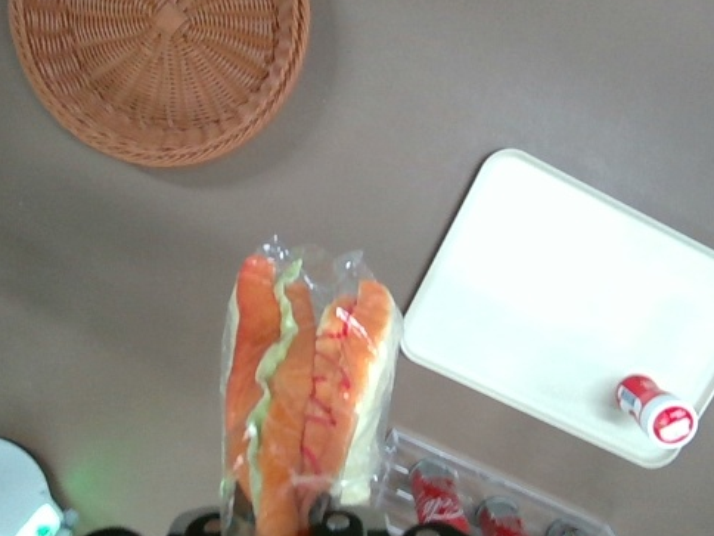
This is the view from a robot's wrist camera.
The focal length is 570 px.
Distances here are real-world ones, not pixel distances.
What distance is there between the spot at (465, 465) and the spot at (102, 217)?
around 20.2 inches

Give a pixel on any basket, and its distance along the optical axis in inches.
(158, 24), 23.1 inches

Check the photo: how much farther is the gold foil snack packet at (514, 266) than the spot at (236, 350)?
no gold foil snack packet in this image

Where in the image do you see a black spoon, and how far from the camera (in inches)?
black spoon not visible

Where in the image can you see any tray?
(555, 275)

